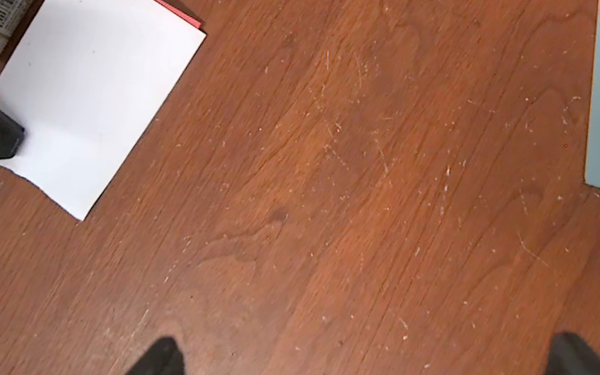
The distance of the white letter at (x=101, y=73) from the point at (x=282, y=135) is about 0.12m.
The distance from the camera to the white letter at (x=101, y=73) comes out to 0.33m.
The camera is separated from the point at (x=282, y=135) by 0.30m.
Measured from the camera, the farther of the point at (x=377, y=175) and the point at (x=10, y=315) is the point at (x=10, y=315).
